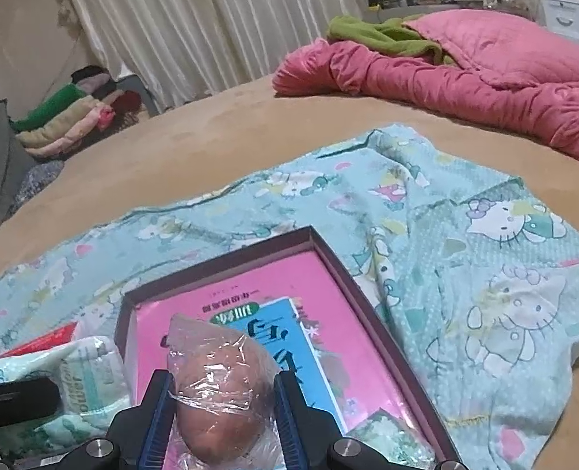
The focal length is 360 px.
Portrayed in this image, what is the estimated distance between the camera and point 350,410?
0.229 m

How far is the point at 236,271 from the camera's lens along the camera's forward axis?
0.388m

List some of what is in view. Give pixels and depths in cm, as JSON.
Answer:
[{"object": "plastic-wrapped bun", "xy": [219, 383], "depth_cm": 10.3}]

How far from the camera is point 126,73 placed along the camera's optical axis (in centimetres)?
234.3

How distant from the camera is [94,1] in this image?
6.567 ft

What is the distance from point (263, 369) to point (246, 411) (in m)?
0.018

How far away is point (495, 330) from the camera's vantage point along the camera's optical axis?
0.814ft

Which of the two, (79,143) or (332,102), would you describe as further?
(79,143)

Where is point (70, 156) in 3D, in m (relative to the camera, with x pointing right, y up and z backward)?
(-1.183, 0.481, -1.679)

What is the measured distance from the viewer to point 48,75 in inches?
83.68

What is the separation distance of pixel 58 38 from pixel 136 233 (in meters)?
2.640

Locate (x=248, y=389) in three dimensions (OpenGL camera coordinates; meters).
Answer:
(-0.012, -0.049, -0.105)

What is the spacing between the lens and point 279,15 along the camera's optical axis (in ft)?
8.397

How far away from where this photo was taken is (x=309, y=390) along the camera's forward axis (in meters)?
0.250

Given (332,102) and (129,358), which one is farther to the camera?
(332,102)

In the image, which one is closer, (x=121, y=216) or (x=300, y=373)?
(x=300, y=373)

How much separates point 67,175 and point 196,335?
1.437 metres

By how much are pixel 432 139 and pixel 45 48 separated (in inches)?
113.57
